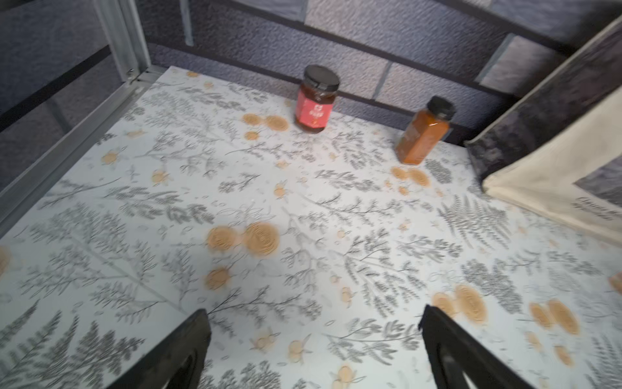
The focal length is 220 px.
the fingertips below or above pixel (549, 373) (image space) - above
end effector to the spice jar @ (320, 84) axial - 28.1 cm
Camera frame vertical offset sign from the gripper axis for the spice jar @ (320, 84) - up
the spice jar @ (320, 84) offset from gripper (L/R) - right 1.0 cm
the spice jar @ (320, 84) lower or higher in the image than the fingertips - higher
